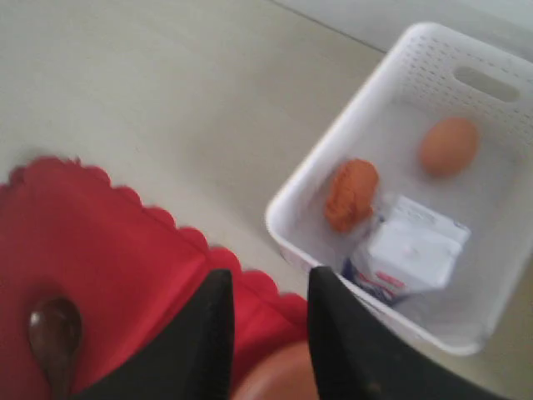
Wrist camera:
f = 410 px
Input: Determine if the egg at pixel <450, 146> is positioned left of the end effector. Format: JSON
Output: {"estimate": false}
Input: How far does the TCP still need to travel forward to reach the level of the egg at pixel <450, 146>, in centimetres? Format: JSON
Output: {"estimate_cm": 22.9}
